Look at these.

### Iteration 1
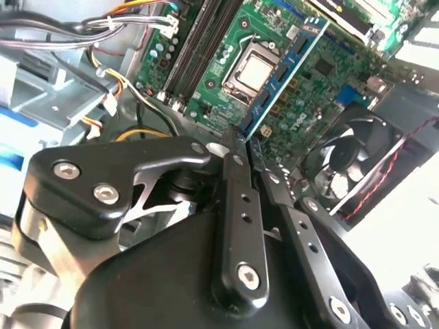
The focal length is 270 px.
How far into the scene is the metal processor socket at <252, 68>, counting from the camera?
31.0 cm
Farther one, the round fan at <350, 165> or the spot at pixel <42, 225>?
The round fan at <350, 165>
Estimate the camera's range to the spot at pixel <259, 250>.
7.5 cm

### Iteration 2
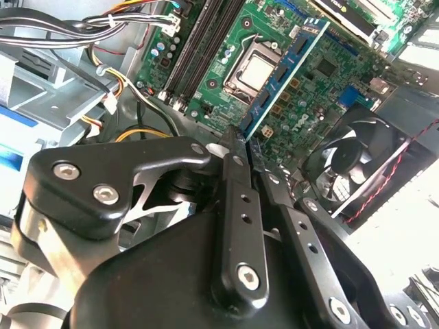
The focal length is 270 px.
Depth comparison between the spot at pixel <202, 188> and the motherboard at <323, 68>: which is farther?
The motherboard at <323, 68>
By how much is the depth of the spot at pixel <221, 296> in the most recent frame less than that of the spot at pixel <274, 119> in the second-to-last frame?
28.4 cm
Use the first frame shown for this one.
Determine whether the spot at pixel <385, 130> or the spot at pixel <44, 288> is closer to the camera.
The spot at pixel <385, 130>

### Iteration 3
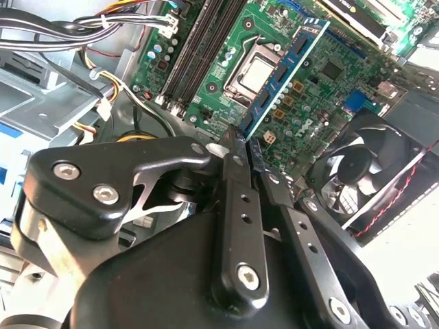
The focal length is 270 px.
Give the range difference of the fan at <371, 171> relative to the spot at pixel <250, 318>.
16.4 cm
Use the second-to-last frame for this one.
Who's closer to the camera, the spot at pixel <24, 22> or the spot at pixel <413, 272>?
The spot at pixel <24, 22>
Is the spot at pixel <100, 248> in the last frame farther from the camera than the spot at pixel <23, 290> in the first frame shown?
Nope
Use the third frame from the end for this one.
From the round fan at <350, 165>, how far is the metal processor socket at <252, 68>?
15.0 cm
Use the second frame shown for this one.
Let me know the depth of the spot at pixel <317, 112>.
33.9 cm
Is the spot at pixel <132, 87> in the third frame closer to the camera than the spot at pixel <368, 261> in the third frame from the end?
Nope
